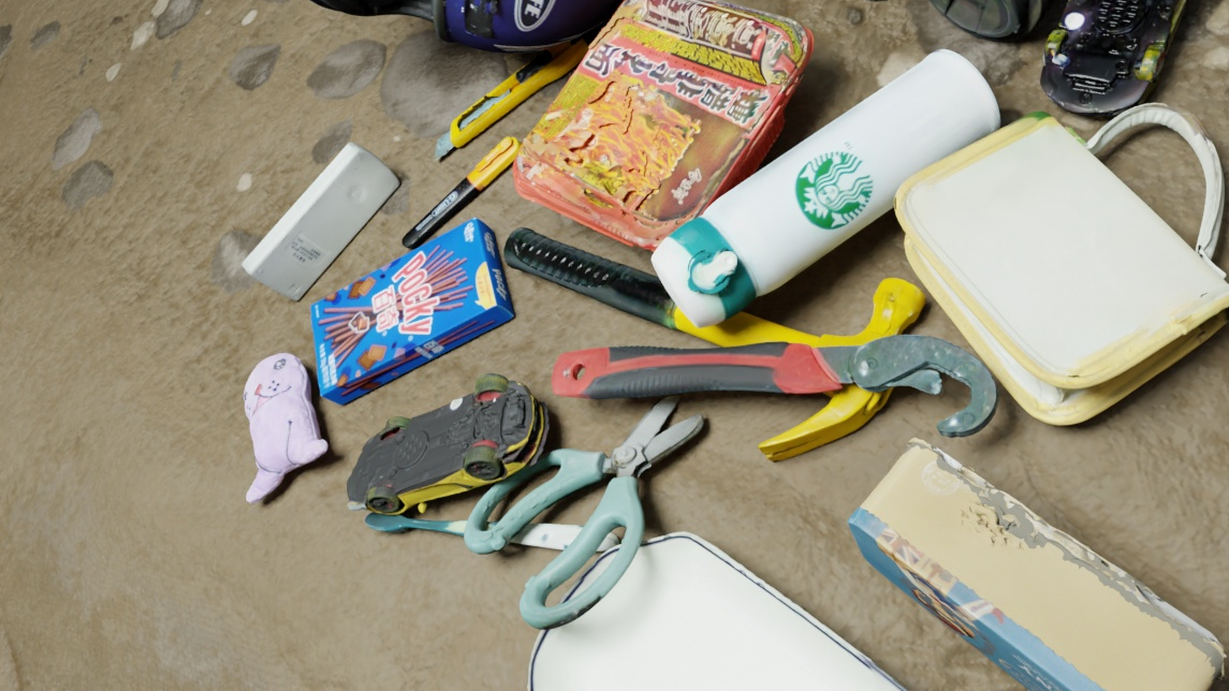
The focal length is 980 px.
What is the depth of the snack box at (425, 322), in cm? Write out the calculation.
Edge pixels: (316, 360), (503, 263)
Real size across the view ≈ 15.8 cm
Apparent size = sqrt((503 - 316)^2 + (360 - 263)^2) = 211 px
Distance from the camera = focal length * real size / apparent size = 980 * 15.8 / 211 = 73.4 cm
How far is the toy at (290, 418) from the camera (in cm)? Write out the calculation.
Edge pixels: (273, 354), (277, 487)
Real size across the view ≈ 9.9 cm
Apparent size = sqrt((277 - 273)^2 + (487 - 354)^2) = 133 px
Distance from the camera = focal length * real size / apparent size = 980 * 9.9 / 133 = 72.9 cm
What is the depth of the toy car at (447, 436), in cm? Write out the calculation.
Edge pixels: (347, 497), (544, 405)
Real size across the view ≈ 14.6 cm
Apparent size = sqrt((544 - 347)^2 + (497 - 405)^2) = 217 px
Distance from the camera = focal length * real size / apparent size = 980 * 14.6 / 217 = 65.9 cm
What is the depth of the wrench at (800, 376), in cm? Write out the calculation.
Edge pixels: (559, 356), (997, 401)
Real size across the view ≈ 25.9 cm
Apparent size = sqrt((997 - 559)^2 + (401 - 356)^2) = 440 px
Distance from the camera = focal length * real size / apparent size = 980 * 25.9 / 440 = 57.7 cm
